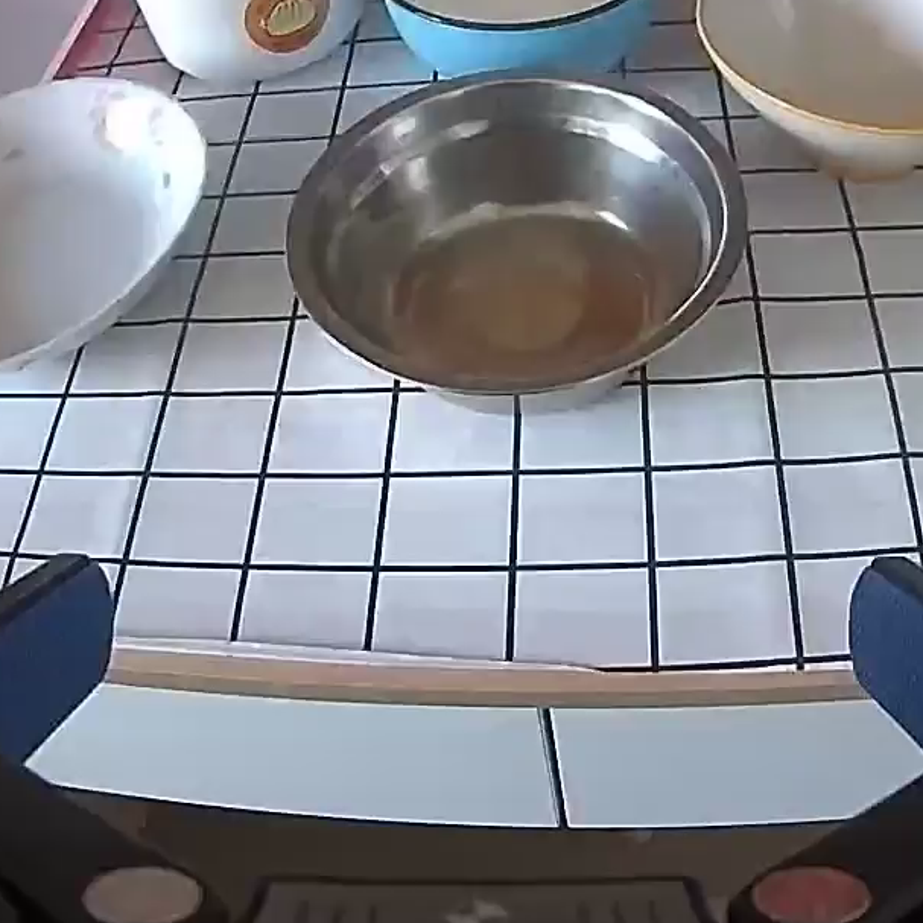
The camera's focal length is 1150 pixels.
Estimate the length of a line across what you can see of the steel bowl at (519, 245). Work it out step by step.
Actual size ~ 17.0 cm
Opposite edges: (286, 233), (747, 242)
Size in pixels = sqrt((747 - 286)**2 + (242 - 233)**2) = 461 px
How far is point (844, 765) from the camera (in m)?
0.354
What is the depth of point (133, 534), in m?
0.413
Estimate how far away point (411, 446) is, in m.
0.425
